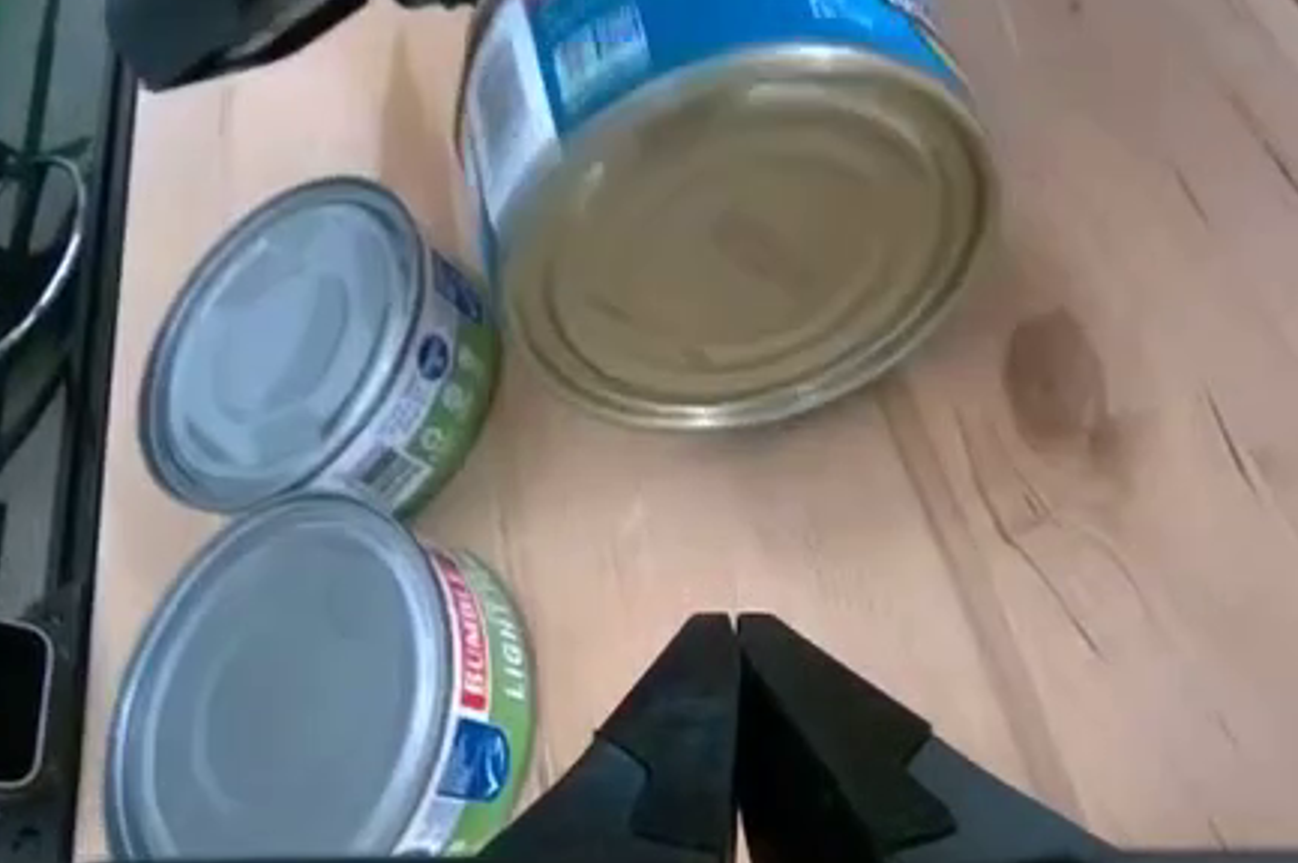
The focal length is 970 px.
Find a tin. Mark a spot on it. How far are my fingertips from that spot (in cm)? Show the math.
Where the fingertips would meet: at (747, 650), depth: about 10.9 cm
Tin: at (729, 166), depth: about 13.6 cm
Forward = object depth - fingertip depth = 13.6 - 10.9 = 2.7 cm
Right of the fingertips: about 0.0 cm
Down from the fingertips: about -6.3 cm
Distance = sqrt(forward^2 + right^2 + down^2) = sqrt(2.7^2 + 0.0^2 + (-6.3)^2) = 6.9 cm
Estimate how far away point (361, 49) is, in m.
0.32
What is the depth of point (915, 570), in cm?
17.3
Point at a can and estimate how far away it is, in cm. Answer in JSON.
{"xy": [322, 714], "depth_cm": 18.1}
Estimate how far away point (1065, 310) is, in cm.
17.7
